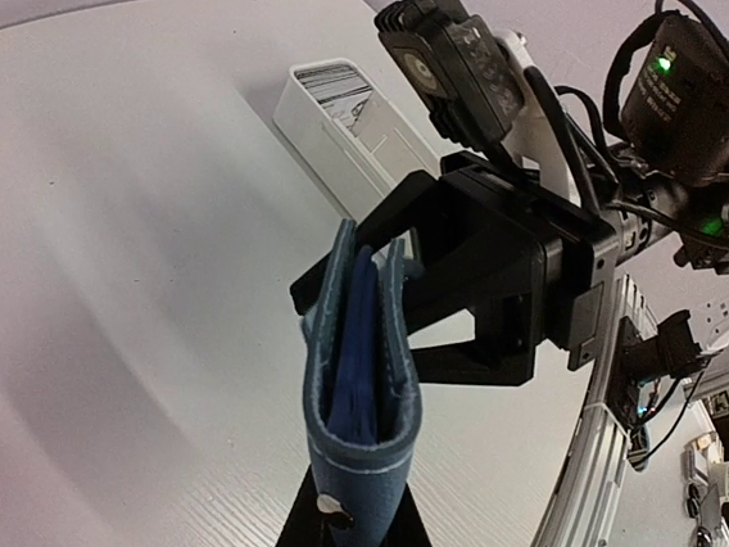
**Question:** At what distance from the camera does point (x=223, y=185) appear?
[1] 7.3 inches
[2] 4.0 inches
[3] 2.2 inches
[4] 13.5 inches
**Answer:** [4] 13.5 inches

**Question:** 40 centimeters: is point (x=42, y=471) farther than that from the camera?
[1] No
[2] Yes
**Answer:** [1] No

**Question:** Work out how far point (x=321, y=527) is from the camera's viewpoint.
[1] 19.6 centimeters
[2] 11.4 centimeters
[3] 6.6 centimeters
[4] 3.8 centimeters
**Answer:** [3] 6.6 centimeters

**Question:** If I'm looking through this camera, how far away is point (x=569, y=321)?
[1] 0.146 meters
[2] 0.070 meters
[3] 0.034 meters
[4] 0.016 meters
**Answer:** [1] 0.146 meters

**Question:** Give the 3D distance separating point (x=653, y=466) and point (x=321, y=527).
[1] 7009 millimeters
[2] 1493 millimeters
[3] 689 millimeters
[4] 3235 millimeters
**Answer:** [3] 689 millimeters

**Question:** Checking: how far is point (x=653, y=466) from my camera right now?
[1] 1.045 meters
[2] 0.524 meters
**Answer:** [2] 0.524 meters

